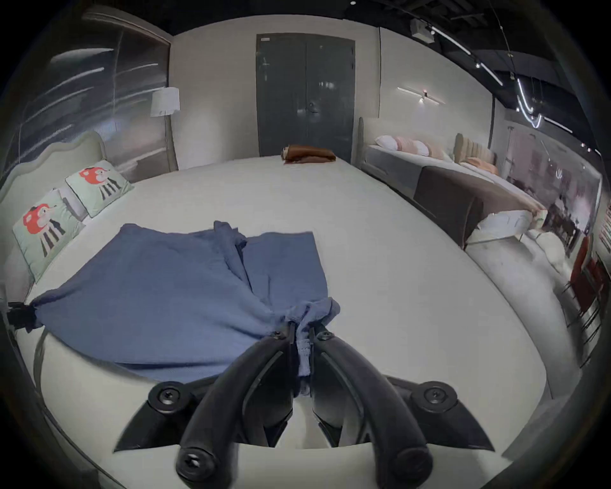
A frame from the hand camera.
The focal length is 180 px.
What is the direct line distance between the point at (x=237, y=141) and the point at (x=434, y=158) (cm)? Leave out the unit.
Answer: 302.1
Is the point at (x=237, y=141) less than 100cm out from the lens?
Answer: No.
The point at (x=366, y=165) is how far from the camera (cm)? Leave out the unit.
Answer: 243.5
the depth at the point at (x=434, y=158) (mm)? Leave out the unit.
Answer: 2131
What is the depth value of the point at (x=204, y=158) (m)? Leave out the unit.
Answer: 2.281
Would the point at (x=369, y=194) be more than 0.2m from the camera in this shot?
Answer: Yes.
